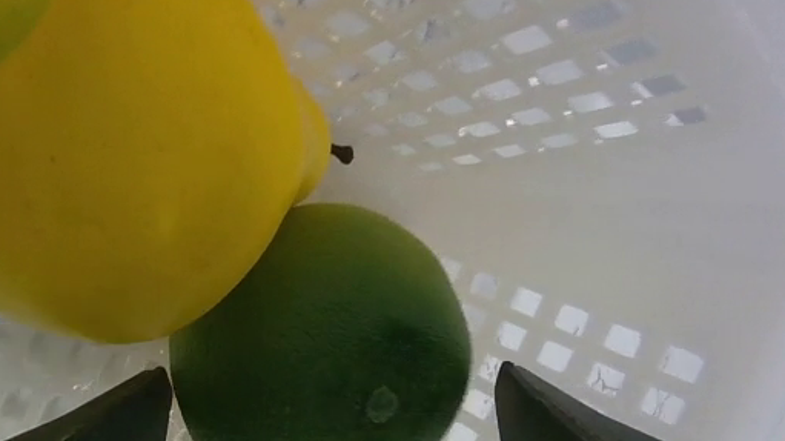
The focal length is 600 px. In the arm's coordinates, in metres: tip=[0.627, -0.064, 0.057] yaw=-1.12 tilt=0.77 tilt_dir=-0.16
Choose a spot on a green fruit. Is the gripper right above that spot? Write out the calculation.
Green fruit: pixel (321, 377)
Spot straight below the gripper: (329, 377)
Error right in the image: about -0.014 m
Error up in the image: about 0.011 m
Image right, in the arm's axes = (cos(yaw), sin(yaw)) = (cos(-1.12), sin(-1.12)) = (0.436, -0.900)
Image up, in the arm's axes = (-sin(yaw), cos(yaw)) = (0.900, 0.436)
Move = error right * image right + error up * image up = -0.014 * (0.436, -0.900) + 0.011 * (0.900, 0.436) = (0.004, 0.017) m
Target = tip + move = (0.627, -0.064) + (0.004, 0.017) = (0.631, -0.047) m
Distance to move = sqrt(0.004^2 + 0.017^2) = 0.017 m
Lined up (within 0.02 m)? 0.017 < 0.02, so yes
